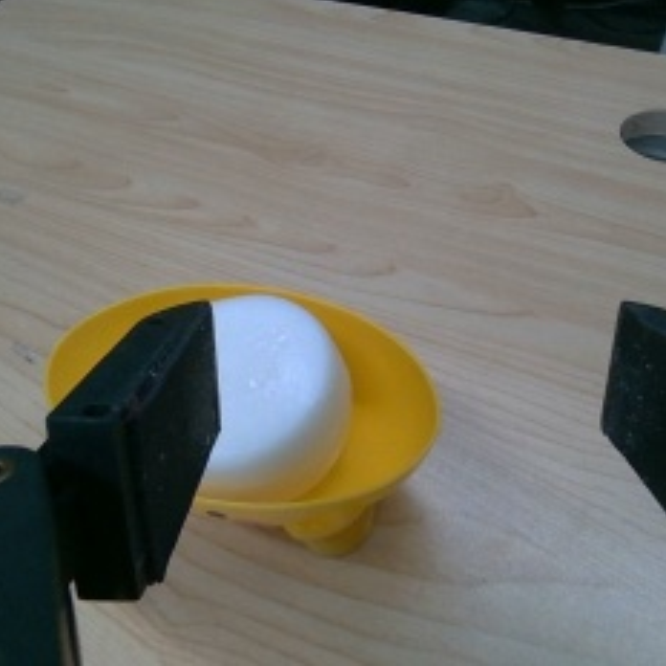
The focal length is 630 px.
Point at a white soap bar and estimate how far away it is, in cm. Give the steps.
Position in the image: (282, 374)
Endpoints: (270, 502), (285, 299)
Size in the image = sqrt((285 - 270)^2 + (502 - 299)^2) = 204 px
Real size: about 6.2 cm
Depth = focal length * real size / size in the image = 630 * 6.2 / 204 = 19.1 cm
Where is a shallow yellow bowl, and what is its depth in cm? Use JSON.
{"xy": [325, 518], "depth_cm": 16.9}
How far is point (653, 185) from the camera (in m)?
0.31
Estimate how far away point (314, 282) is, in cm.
29.0
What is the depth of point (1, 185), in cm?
36.2
